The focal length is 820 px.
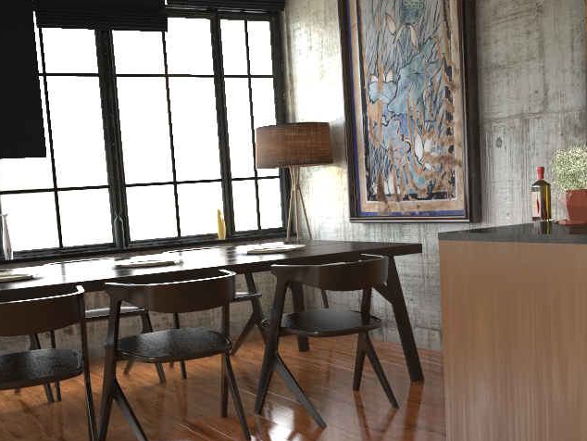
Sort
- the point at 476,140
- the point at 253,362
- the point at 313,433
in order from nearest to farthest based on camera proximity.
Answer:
the point at 313,433, the point at 476,140, the point at 253,362

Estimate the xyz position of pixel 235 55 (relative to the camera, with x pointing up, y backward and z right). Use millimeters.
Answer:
(1668, -8498, -591)

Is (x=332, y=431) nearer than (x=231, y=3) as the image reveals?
Yes

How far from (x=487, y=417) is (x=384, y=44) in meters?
5.01

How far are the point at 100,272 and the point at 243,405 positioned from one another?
134 cm

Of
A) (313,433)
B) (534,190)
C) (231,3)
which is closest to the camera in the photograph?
(534,190)

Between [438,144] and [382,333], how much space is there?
192 cm

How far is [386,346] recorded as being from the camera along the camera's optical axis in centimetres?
732

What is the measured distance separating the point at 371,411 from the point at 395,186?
257cm

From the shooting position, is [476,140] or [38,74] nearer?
[476,140]

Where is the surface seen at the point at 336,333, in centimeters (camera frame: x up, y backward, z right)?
(-69, -500, 26)

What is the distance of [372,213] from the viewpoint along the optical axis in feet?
24.8

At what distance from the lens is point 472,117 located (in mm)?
6363

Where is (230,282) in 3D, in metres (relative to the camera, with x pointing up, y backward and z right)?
(-0.35, -4.63, -0.36)

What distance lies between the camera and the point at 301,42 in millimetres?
8516

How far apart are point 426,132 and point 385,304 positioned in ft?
5.49

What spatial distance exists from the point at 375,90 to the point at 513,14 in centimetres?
161

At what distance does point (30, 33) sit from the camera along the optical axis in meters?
7.36

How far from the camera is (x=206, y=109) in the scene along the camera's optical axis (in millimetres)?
8335

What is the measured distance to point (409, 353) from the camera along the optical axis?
235 inches

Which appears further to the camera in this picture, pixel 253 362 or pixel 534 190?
pixel 253 362

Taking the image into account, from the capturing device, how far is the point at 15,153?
7284 mm

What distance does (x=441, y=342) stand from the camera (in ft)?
22.8
